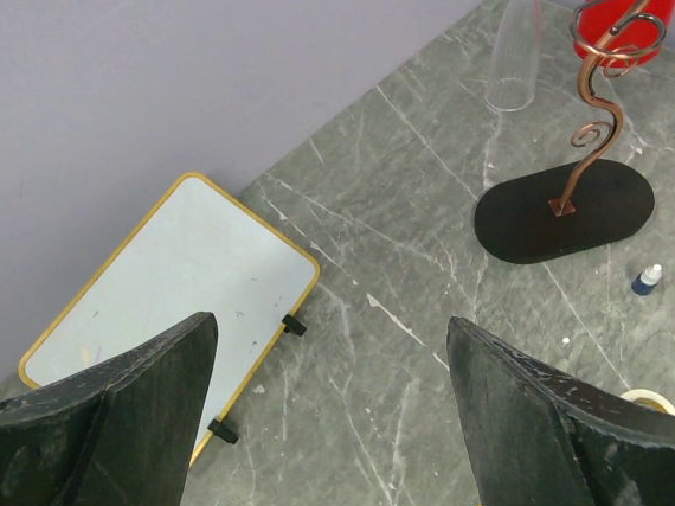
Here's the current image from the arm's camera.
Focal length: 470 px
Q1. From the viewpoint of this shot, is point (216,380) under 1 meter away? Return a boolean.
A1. true

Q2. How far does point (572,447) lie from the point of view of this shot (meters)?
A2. Approximately 0.075 meters.

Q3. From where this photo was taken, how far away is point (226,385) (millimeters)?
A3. I'd estimate 533 millimeters.

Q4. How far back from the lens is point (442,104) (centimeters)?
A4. It's roughly 73.7 centimeters from the lens.

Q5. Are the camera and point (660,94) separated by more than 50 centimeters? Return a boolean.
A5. true

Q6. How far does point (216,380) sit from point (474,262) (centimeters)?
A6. Around 34.8 centimeters.

